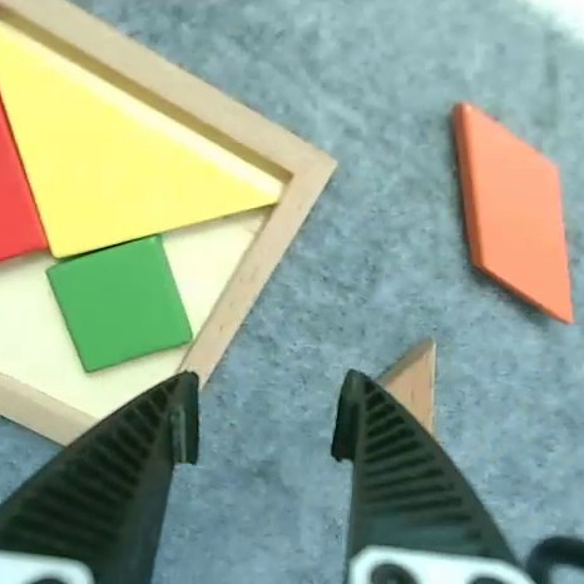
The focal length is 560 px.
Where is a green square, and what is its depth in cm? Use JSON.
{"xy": [117, 295], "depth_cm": 17.2}
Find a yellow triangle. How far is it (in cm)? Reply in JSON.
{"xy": [119, 173], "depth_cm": 16.4}
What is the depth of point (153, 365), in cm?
18.5
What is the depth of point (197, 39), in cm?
16.4
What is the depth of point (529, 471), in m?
0.197
